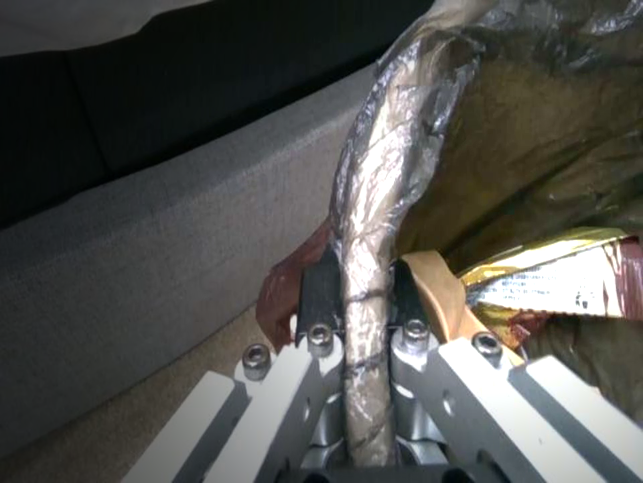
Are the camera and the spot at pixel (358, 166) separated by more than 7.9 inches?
Nope.
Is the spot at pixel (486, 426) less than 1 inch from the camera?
Nope.
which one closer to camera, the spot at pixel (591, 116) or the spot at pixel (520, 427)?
The spot at pixel (520, 427).
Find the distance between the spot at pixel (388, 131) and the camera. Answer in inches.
4.2 inches.
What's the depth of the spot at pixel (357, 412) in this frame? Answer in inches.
3.8 inches.
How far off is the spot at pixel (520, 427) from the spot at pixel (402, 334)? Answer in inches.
1.6 inches.
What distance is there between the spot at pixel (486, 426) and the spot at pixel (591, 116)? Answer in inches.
5.7 inches.
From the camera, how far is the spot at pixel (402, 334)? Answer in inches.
4.0 inches.
